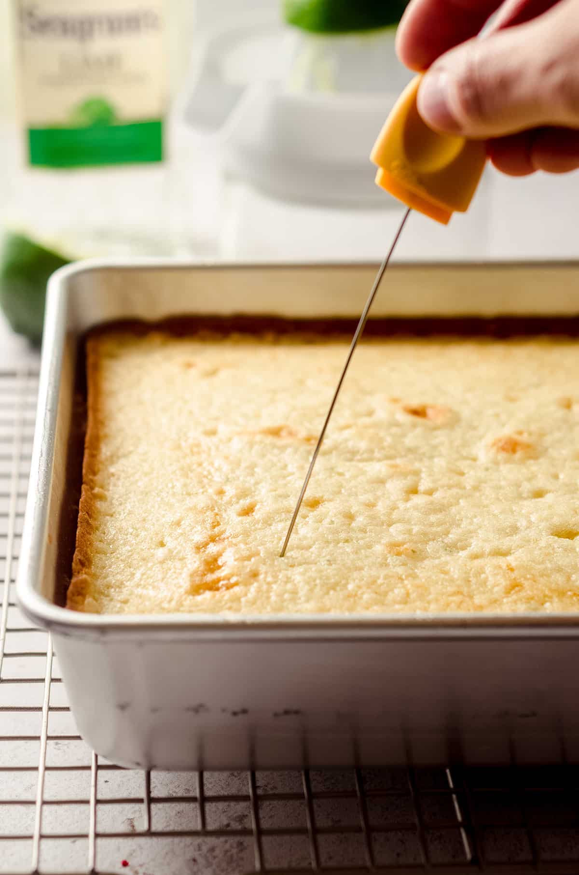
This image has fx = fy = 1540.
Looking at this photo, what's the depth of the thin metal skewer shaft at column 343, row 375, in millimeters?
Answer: I'd say 516 millimeters.
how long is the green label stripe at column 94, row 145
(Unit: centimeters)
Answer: 6.9 centimeters end to end.
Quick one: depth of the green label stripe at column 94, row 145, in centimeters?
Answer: Around 81.0 centimeters.
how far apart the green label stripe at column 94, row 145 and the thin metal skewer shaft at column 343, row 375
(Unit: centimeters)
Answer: Estimated: 34.4 centimeters.
